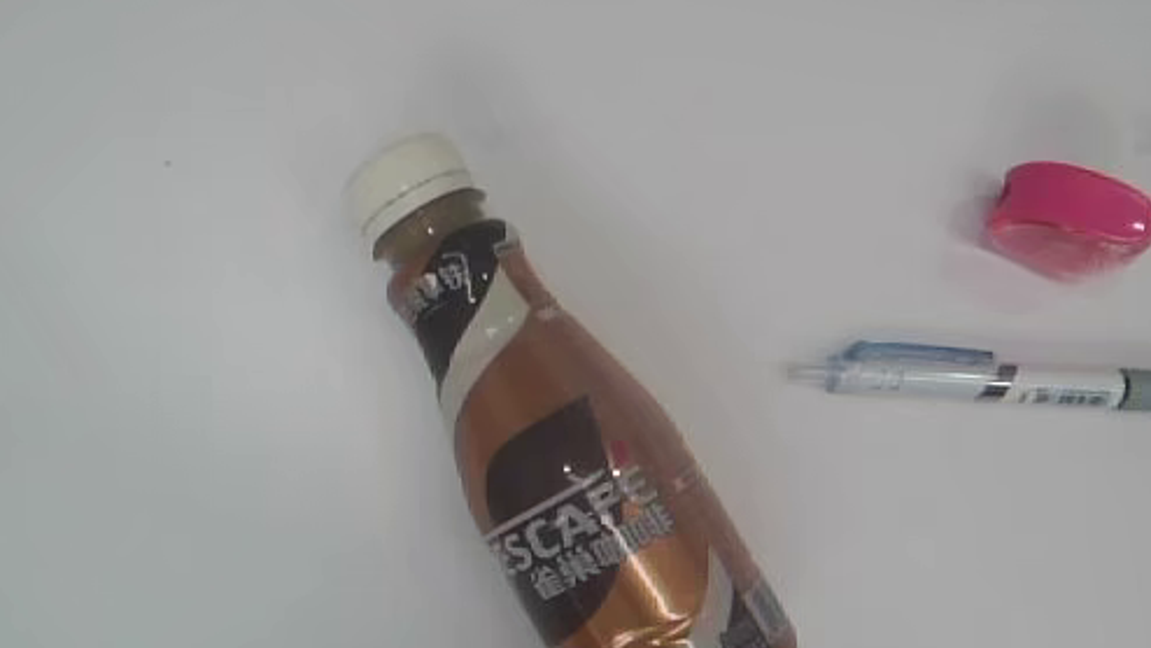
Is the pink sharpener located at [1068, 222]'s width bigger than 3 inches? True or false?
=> False.
